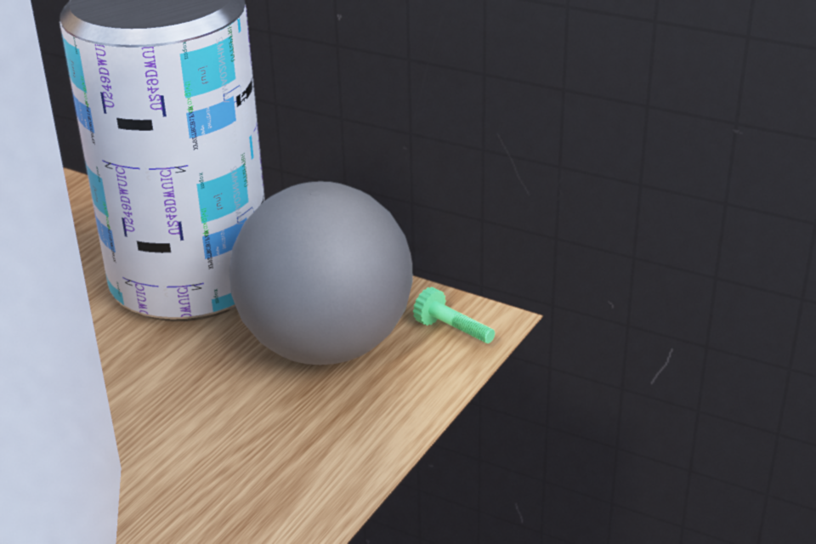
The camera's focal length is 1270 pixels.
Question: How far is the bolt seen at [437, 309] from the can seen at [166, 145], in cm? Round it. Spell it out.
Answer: Twelve centimetres

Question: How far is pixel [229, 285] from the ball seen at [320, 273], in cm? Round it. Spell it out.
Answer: Seven centimetres

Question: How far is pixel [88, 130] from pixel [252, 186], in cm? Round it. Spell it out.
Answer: Six centimetres

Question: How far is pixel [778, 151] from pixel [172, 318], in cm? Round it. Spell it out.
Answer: Twenty-eight centimetres

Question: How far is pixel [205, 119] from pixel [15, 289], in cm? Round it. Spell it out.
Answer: Eighteen centimetres

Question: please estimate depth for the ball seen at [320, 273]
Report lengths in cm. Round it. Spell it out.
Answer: Forty-three centimetres

